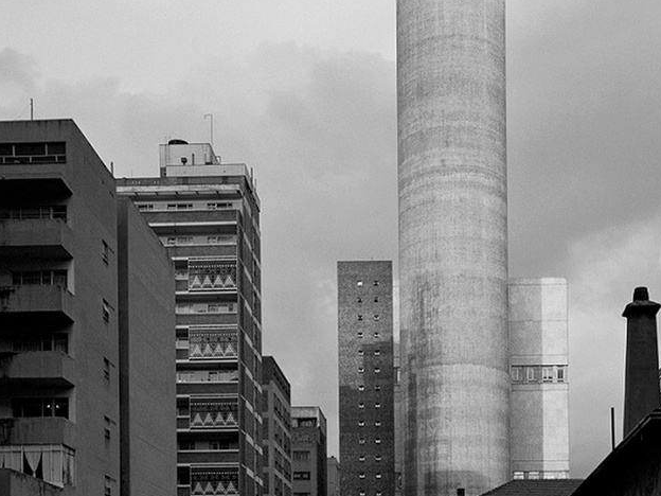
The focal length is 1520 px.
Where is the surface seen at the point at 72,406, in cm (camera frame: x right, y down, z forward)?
(-1099, 675, 6570)

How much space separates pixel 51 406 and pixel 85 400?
278cm

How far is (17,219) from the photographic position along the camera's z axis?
213ft

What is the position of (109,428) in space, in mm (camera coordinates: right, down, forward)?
(-10652, 8709, 74323)

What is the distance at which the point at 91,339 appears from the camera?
69.4 meters

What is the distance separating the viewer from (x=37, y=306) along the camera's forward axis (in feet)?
209

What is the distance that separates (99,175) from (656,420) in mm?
52904

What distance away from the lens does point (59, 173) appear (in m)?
64.6

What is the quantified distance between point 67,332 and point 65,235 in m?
4.30

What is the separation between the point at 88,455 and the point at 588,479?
3924cm

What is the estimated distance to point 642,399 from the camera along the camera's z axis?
35.7m

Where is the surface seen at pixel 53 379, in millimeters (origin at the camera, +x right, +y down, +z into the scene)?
(-11485, 5461, 63893)

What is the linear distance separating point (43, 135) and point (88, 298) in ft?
25.0

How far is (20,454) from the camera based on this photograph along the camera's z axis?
209 feet

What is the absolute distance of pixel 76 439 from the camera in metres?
66.2

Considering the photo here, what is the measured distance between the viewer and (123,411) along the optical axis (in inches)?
3088

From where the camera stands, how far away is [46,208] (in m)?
66.2
